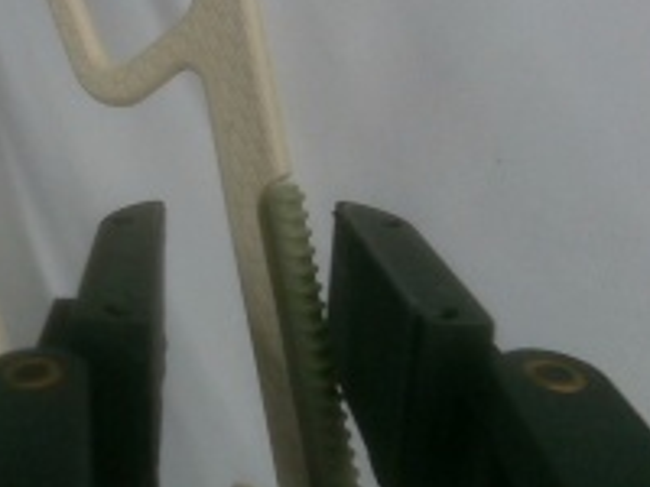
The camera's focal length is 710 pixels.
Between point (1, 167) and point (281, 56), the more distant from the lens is point (281, 56).
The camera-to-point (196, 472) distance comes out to 0.157 metres.
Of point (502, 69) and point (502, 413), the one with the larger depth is point (502, 69).
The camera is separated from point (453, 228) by 0.185 metres.
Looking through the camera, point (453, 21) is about 0.195 metres away.
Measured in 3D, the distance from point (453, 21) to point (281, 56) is 0.049 metres.
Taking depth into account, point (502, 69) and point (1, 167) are 0.131 metres apart.
